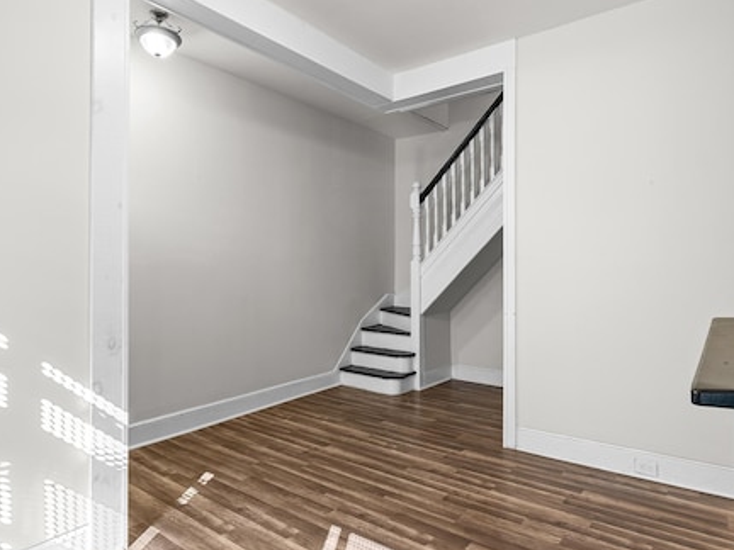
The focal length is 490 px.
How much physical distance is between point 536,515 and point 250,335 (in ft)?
8.68

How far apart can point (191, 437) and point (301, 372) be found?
4.67 ft

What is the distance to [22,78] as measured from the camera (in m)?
1.77

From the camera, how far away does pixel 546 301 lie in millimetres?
3322

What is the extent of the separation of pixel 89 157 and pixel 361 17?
191 cm

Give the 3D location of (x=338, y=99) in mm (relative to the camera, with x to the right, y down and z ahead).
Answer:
(-287, -1634, 4631)

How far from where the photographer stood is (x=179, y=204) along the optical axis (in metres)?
3.66

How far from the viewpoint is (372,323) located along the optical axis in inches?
226

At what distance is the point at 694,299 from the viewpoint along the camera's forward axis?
9.40 ft

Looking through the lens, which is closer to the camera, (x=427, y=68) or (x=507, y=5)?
(x=507, y=5)

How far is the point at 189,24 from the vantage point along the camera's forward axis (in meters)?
3.19

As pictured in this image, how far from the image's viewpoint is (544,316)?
3.33 metres

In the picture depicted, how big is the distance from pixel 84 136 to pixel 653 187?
9.78 feet

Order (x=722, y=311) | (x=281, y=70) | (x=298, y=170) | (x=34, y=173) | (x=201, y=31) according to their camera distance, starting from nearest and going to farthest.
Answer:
(x=34, y=173) → (x=722, y=311) → (x=201, y=31) → (x=281, y=70) → (x=298, y=170)

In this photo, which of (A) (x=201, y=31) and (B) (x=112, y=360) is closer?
(B) (x=112, y=360)

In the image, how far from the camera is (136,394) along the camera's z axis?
3.30 meters

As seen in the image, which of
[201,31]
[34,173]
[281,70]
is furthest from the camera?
[281,70]

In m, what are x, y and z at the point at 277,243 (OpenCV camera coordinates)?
(-0.85, -0.29, 4.53)

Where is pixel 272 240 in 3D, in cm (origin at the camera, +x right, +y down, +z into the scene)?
(-89, -32, 448)

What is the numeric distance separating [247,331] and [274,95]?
7.11 feet

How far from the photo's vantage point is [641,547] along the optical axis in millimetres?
2215

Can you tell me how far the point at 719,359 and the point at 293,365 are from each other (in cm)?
406

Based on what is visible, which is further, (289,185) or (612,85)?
(289,185)
